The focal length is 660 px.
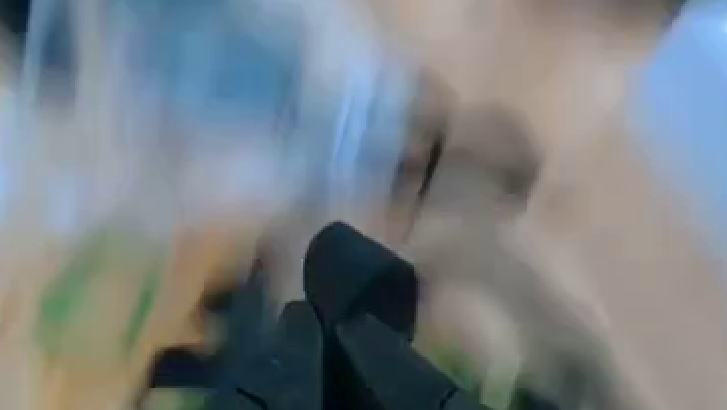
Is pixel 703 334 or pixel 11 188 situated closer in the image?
pixel 11 188

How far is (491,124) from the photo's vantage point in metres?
0.424

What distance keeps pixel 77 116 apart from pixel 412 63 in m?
0.218

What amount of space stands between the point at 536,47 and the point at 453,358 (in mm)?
276

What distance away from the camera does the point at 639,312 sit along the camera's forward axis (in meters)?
0.352

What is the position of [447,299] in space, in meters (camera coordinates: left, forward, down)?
(-0.039, 0.324, 0.046)

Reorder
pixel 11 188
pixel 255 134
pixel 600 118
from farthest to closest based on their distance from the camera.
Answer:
pixel 600 118
pixel 255 134
pixel 11 188

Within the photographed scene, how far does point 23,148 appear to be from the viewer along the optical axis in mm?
317

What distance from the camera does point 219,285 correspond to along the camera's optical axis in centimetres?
29.6

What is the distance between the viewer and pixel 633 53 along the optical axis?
52.0cm

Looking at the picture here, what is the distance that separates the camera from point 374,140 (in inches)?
15.23

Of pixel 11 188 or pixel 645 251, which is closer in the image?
pixel 11 188

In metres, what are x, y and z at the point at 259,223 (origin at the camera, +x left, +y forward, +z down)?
(0.053, 0.325, 0.009)

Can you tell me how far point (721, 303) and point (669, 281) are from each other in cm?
2.8

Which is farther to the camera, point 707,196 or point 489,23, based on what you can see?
point 489,23

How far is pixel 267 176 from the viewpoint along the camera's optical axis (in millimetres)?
347

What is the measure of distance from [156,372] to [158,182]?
0.106m

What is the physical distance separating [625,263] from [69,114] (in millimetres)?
310

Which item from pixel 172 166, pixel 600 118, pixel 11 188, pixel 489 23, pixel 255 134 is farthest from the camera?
pixel 489 23

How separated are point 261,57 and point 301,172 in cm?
9.8

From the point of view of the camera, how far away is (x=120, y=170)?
1.065 ft

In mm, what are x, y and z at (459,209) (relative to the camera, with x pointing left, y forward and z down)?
(-50, 367, 2)

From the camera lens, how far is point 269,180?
34.5cm
